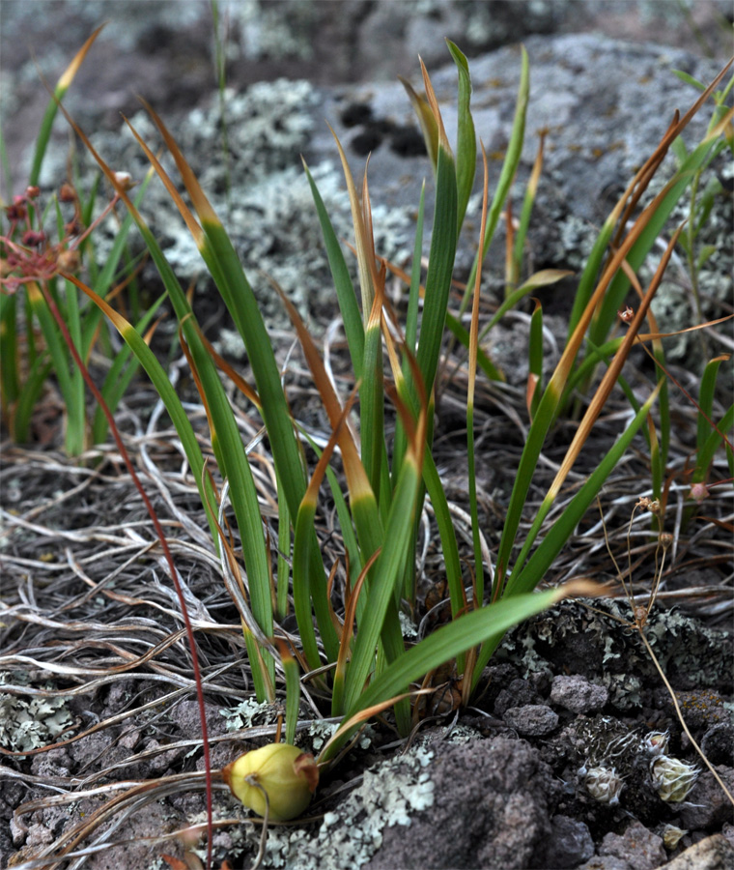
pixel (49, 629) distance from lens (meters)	0.280
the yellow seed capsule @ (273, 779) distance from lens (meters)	0.206
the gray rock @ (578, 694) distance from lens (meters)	0.242
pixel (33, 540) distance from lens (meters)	0.322
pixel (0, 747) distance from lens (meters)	0.249
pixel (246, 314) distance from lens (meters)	0.205
